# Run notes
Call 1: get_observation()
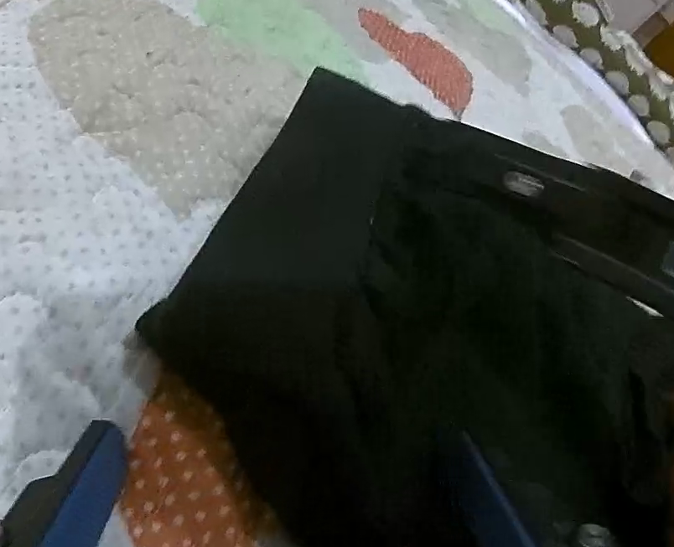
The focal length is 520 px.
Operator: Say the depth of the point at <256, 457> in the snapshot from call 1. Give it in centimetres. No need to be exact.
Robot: 11
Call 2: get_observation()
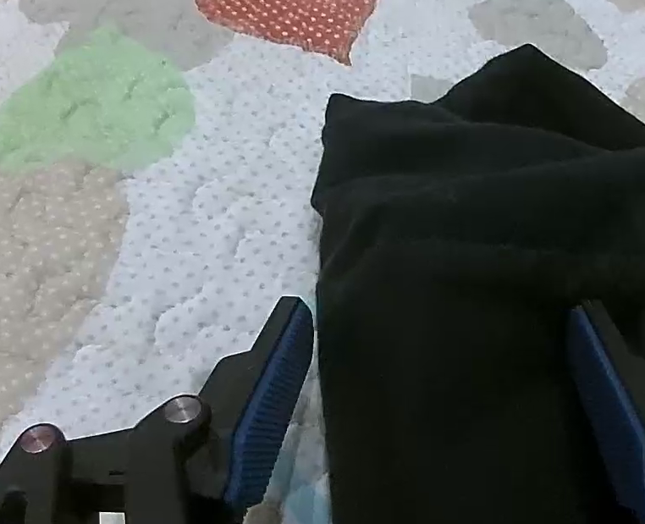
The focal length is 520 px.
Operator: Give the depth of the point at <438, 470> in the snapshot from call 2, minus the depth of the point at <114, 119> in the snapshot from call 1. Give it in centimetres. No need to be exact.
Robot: -5
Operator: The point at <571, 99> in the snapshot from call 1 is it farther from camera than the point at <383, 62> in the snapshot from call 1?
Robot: yes
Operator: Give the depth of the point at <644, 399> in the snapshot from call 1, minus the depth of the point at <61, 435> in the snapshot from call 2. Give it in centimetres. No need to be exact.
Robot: 12
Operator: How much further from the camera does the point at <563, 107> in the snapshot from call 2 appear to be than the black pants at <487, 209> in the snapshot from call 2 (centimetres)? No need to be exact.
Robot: 3
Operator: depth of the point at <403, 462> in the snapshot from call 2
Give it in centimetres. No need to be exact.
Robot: 10
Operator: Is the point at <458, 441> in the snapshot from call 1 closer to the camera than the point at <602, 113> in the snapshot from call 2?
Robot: yes
